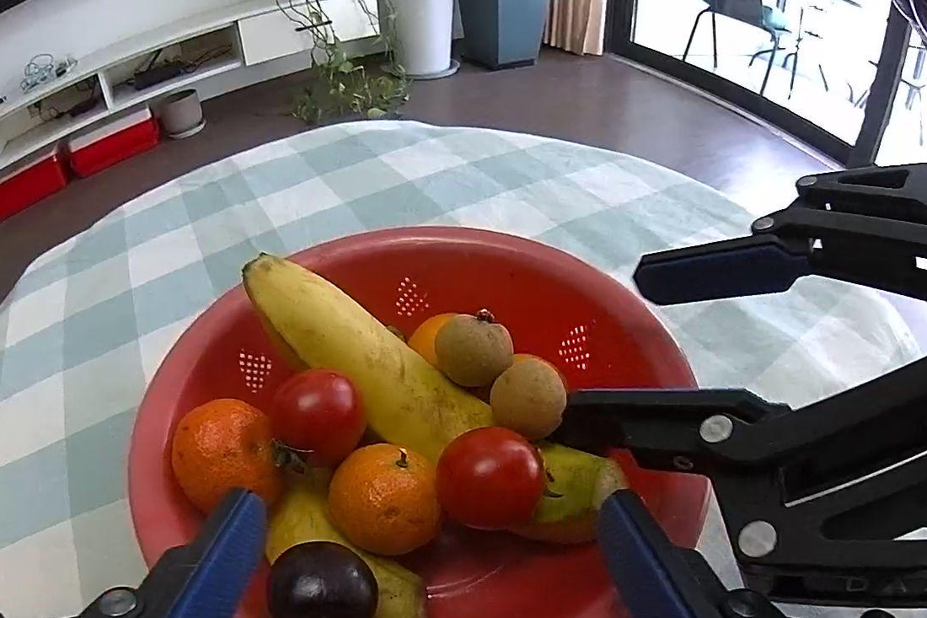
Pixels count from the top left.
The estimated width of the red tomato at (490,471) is 3.4 cm.
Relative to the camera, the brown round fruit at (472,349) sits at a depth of 19.4 cm.
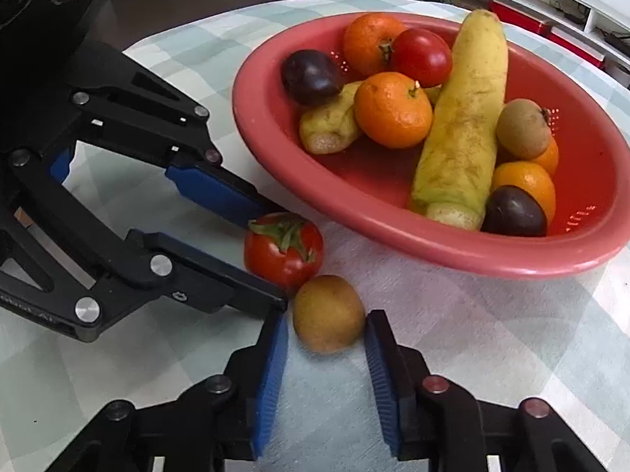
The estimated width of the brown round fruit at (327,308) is 2.5 cm.
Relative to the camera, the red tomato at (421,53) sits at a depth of 14.7 cm.
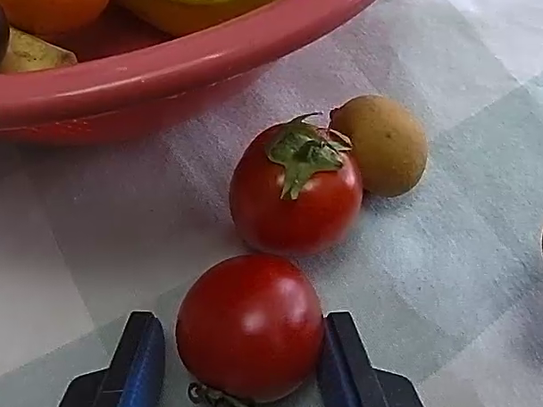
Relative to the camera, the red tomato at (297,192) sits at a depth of 12.4 cm.
